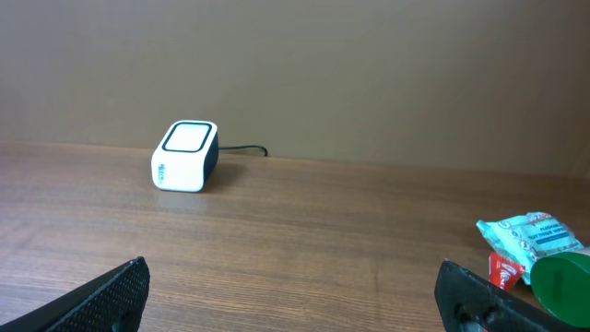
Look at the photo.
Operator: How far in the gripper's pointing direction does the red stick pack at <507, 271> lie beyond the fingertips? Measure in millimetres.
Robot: Roughly 178 millimetres.
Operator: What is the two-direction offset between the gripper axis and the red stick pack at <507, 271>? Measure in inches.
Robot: It's 9.3 inches to the right and 6.7 inches down.
